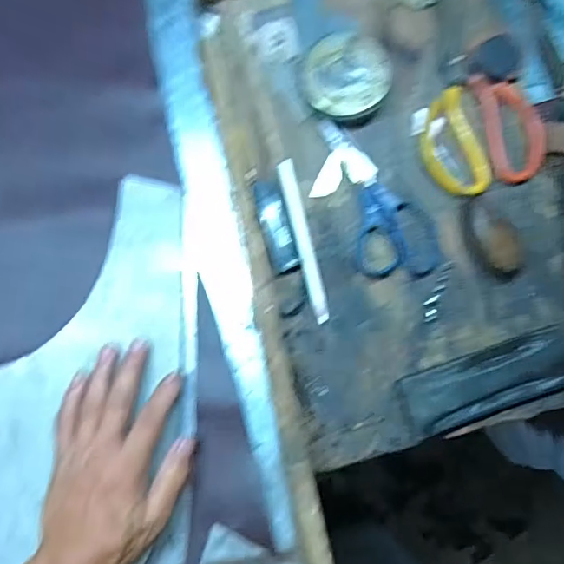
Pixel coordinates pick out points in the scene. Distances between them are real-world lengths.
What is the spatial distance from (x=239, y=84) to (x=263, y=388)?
10.71 inches

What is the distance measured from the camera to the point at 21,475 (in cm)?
40.3

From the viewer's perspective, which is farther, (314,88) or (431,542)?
(431,542)

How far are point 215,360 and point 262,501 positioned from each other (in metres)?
0.114

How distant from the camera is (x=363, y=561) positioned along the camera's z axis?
1.333 metres

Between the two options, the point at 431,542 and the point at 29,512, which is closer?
the point at 29,512

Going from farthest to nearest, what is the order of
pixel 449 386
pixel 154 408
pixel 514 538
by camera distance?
pixel 514 538 > pixel 449 386 > pixel 154 408

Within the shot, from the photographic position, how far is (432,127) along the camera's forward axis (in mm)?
456

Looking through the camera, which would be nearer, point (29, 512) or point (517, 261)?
point (29, 512)

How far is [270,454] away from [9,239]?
0.277 metres

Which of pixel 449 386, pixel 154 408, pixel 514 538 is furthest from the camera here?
pixel 514 538

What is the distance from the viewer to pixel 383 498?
52.59 inches

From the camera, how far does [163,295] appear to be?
0.417 m

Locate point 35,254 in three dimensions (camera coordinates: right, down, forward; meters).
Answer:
(-0.205, -0.023, 0.425)

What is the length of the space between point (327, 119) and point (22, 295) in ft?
0.982

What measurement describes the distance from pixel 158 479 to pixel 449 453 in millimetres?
1125

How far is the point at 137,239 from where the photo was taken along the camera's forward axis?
1.379ft

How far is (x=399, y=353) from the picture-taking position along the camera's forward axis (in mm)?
440

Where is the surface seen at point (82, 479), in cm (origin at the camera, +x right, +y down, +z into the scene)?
(-14.1, 14.0, 36.3)

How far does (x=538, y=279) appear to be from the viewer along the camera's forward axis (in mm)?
451

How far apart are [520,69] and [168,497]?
0.472 meters

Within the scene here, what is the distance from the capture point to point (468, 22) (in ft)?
1.519

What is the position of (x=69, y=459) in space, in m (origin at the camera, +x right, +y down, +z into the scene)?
(-0.155, 0.130, 0.374)
